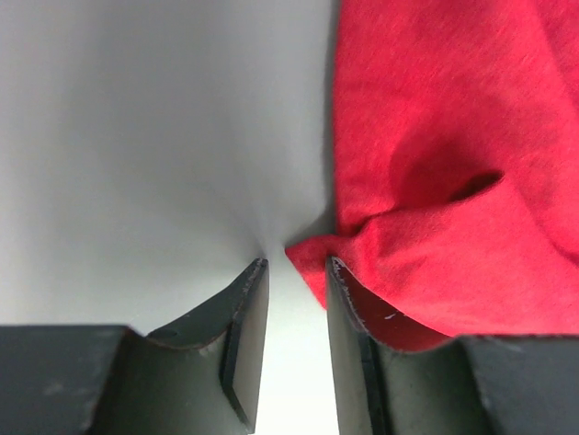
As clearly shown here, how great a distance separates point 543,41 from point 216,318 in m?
0.124

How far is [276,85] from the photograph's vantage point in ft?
0.380

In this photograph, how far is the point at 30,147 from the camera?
112mm

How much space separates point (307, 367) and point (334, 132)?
0.137m

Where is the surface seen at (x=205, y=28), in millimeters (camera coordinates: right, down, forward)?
(-24, -55, 104)

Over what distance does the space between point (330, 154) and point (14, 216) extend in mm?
113

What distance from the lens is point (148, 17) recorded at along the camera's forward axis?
0.100 metres

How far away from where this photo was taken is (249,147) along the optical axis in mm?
126

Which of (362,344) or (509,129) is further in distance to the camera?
(509,129)

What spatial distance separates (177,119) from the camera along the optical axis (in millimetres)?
116

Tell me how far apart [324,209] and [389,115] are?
4.3cm

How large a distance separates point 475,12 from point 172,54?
90mm

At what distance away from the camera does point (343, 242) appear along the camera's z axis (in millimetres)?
144

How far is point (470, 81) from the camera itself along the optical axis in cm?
11.8

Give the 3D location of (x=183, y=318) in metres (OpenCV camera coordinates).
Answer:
(-0.025, 0.024, 0.084)

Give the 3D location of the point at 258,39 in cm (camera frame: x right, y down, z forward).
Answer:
(-0.9, -5.4, 10.8)

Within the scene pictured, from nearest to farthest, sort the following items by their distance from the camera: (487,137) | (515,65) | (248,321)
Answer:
(248,321) < (515,65) < (487,137)

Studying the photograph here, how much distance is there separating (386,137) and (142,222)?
9.5 cm

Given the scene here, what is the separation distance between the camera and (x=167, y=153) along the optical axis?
12.1 cm

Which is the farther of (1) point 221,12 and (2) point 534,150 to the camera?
(2) point 534,150

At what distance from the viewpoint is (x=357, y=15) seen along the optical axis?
10.5cm

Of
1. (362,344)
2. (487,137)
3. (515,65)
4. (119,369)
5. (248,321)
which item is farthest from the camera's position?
(487,137)

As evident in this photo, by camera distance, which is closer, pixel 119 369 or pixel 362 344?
pixel 119 369
